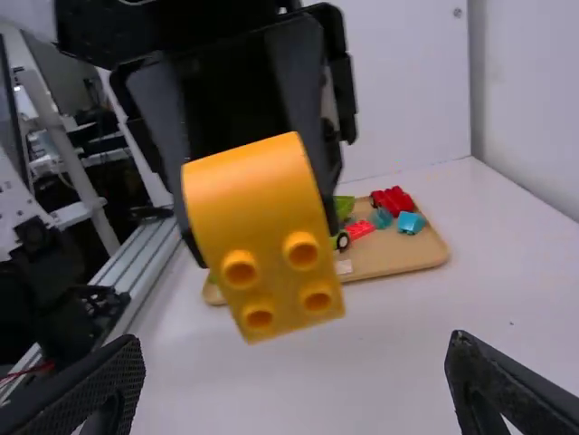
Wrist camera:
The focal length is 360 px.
(1) L/R offset to the yellow block from the tips (m)?
Solution: Around 0.009 metres to the left.
(2) From the hand camera, give the yellow block's vertical offset from the gripper centerline. Give it in m.
Solution: Just 0.037 metres up.
(3) Work out how far the yellow block is from the camera's viewpoint. Give it in m.
Solution: Roughly 0.085 metres from the viewpoint.
